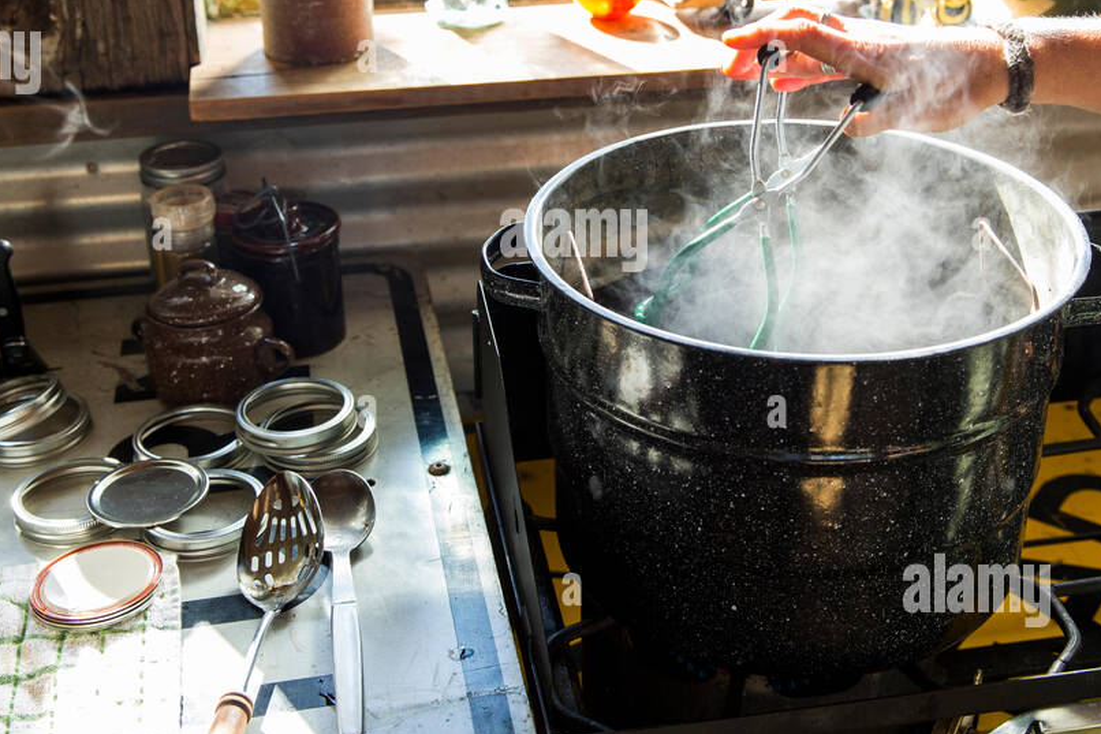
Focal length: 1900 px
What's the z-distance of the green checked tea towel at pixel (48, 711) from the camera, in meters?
around 1.106m
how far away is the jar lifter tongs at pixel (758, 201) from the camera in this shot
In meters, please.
around 1.213m
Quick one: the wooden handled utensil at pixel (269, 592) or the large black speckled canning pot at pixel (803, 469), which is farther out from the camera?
the wooden handled utensil
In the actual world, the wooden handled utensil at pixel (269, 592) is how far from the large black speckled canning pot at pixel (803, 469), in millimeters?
around 370mm
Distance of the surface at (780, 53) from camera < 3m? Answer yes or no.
yes
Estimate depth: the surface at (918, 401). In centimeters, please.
around 103.6cm
